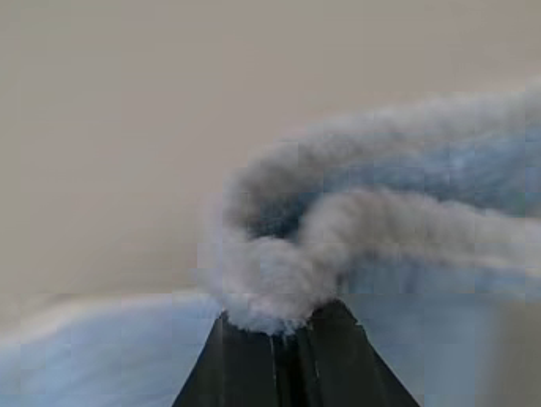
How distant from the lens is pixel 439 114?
0.321 feet

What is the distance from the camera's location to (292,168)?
89mm

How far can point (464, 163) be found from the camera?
3.84 inches

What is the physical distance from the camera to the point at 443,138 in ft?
0.31

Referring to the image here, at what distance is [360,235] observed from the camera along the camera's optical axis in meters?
0.09

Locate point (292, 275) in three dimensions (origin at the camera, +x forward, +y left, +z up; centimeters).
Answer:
(8.1, -0.3, -0.9)

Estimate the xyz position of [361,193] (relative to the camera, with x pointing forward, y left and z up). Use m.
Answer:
(0.091, -0.013, 0.001)

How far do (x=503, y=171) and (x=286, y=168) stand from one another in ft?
0.12

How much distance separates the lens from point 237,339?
0.07 meters

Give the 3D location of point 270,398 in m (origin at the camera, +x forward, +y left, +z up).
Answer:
(0.066, 0.000, -0.021)

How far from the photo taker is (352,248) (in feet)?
0.28

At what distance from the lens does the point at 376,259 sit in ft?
0.30

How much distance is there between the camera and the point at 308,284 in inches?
3.19
